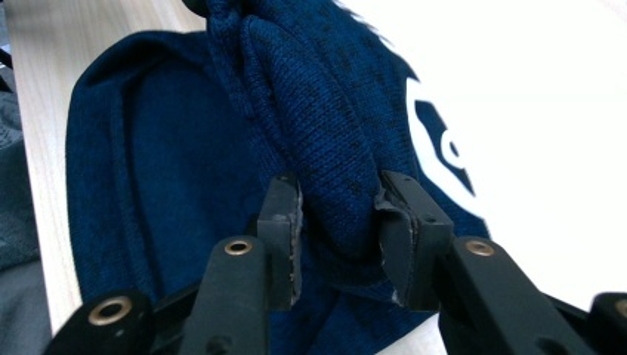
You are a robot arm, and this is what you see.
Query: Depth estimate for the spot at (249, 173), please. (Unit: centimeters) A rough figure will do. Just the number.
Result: 19
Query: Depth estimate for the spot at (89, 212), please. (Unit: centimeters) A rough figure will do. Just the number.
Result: 17
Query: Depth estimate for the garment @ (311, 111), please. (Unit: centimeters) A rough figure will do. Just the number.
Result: 9
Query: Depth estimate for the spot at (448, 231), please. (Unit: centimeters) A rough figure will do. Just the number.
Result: 7
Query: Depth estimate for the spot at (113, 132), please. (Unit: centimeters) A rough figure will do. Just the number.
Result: 20
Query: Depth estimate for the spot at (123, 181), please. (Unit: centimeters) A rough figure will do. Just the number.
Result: 18
